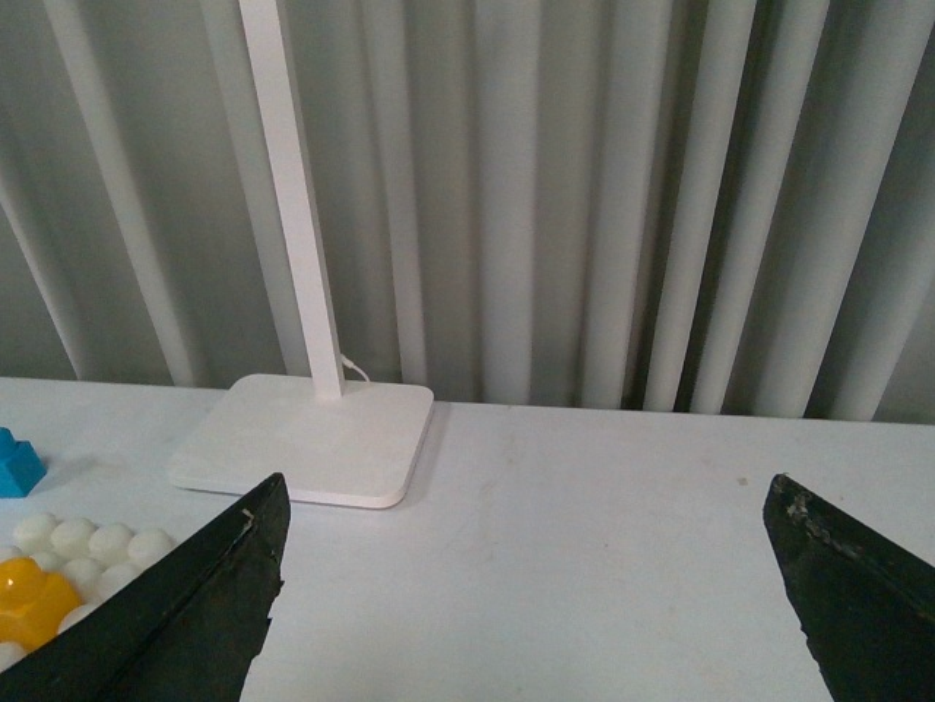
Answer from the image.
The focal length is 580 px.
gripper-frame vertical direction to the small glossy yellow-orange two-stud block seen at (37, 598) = down
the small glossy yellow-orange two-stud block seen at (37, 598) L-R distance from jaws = 25.3 centimetres to the left
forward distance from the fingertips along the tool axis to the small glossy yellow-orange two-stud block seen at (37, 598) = 13.8 centimetres
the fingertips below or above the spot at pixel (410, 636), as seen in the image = above
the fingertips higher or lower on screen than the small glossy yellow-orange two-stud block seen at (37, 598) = higher
